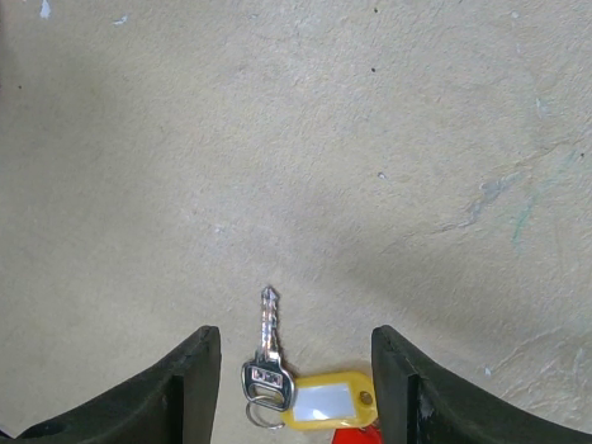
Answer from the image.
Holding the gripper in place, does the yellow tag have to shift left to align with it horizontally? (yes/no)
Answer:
Yes.
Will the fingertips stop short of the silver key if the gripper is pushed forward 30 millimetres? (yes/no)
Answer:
No.
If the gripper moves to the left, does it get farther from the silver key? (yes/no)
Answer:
No.
